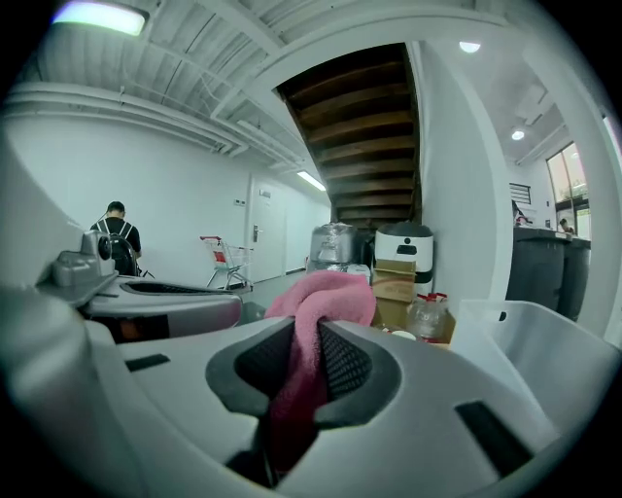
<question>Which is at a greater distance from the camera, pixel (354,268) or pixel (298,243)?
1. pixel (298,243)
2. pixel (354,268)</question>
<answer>1</answer>
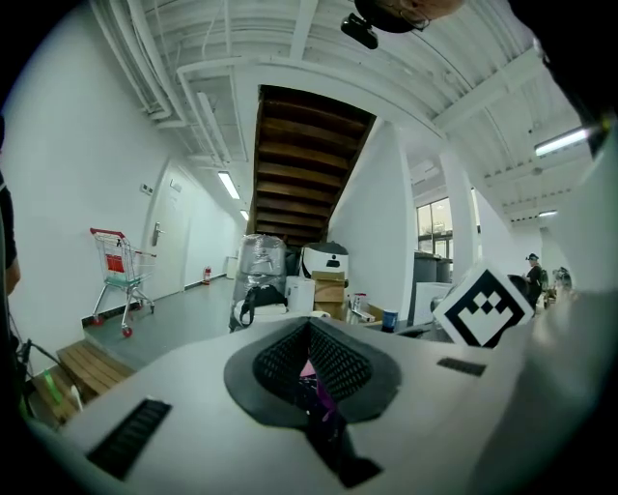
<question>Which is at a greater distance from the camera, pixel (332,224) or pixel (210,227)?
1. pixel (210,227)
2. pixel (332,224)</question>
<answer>1</answer>
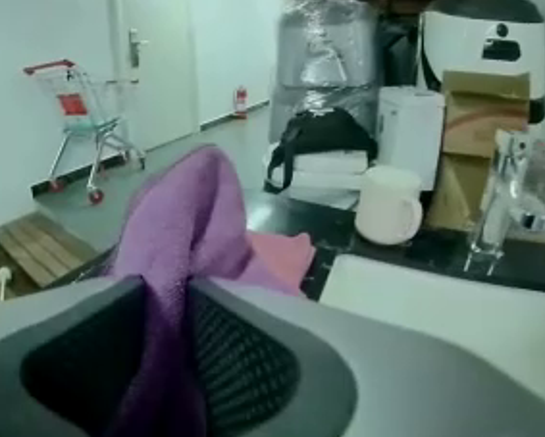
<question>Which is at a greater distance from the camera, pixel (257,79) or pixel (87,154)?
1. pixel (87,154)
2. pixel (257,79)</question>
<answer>2</answer>
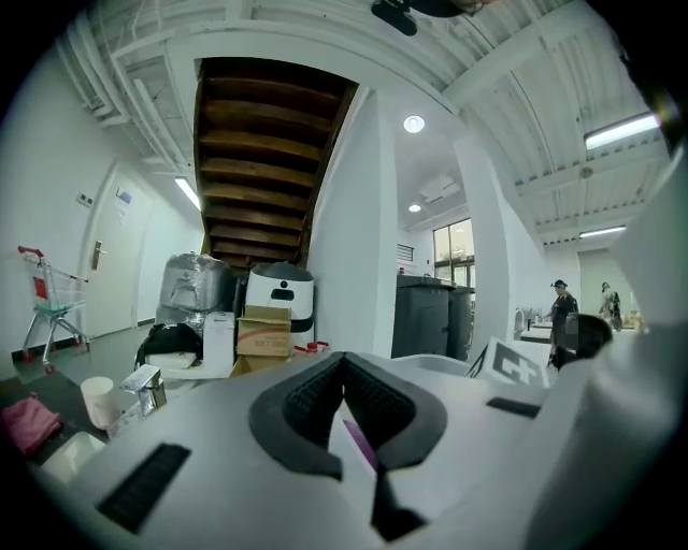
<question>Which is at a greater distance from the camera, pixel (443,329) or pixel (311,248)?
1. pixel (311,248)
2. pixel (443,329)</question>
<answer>1</answer>
